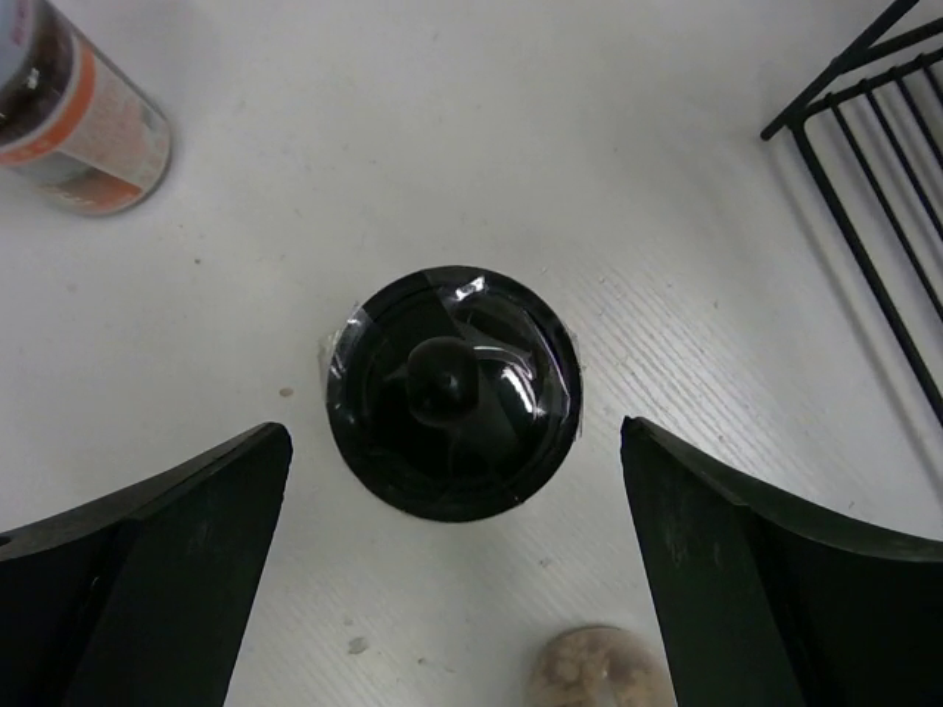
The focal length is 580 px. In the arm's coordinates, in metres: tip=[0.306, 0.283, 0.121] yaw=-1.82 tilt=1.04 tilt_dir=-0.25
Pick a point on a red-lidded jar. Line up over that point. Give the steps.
Red-lidded jar: pixel (83, 133)
Where the gripper would land: (454, 432)
Gap right in the picture ≈ -0.130 m
Gap up in the picture ≈ 0.107 m
Picture right, in the arm's axes = (cos(yaw), sin(yaw)) = (cos(-1.82), sin(-1.82)) = (-0.247, -0.969)
Picture up, in the arm's axes = (-sin(yaw), cos(yaw)) = (0.969, -0.247)
Move = gap right * picture right + gap up * picture up = -0.130 * (-0.247, -0.969) + 0.107 * (0.969, -0.247) = (0.136, 0.100) m
Goal = tip + move = (0.306, 0.283) + (0.136, 0.100) = (0.442, 0.383) m
Length of the move = sqrt(0.136^2 + 0.100^2) = 0.169 m
Lined up before the move (within 0.02 m)? 0.169 >= 0.02, so no
